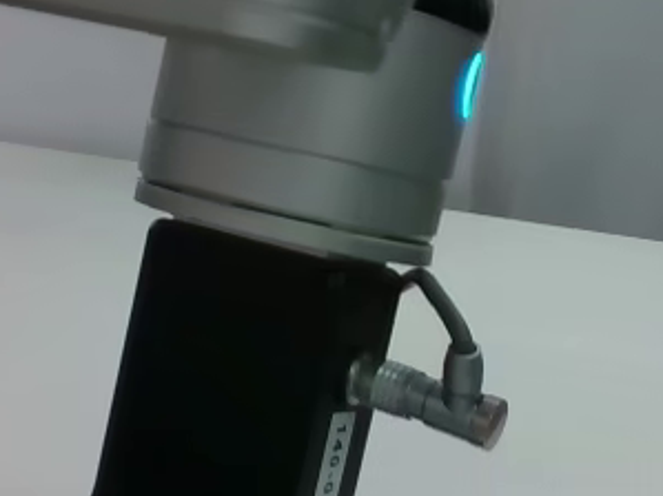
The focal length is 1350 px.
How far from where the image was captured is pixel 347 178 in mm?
195

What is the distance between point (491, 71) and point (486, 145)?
0.150 ft

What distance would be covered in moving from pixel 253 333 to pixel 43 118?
0.648m

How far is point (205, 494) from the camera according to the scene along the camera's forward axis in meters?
0.202

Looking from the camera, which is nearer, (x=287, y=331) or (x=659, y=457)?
(x=287, y=331)

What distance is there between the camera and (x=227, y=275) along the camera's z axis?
0.199m

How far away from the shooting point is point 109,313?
580 millimetres

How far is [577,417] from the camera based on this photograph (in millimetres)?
537

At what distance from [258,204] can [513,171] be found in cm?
66.4

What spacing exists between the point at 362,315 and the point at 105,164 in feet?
1.975

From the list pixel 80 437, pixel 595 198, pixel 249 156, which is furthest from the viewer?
pixel 595 198

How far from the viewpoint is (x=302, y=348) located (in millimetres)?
196

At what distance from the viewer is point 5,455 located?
0.456m

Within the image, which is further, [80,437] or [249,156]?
[80,437]

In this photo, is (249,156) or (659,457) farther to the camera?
(659,457)

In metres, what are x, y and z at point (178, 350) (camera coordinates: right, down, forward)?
(-0.023, 0.016, 0.202)

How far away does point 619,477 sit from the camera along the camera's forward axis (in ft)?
1.625

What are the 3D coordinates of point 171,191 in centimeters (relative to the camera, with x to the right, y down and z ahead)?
(-2.4, -0.8, 20.0)

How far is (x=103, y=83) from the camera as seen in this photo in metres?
0.810

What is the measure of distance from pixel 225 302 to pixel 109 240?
18.79 inches

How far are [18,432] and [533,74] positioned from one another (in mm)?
457

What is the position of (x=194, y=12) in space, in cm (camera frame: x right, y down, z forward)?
(-1.7, -2.9, 16.8)

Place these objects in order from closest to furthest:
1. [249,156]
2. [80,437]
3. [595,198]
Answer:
[249,156] < [80,437] < [595,198]
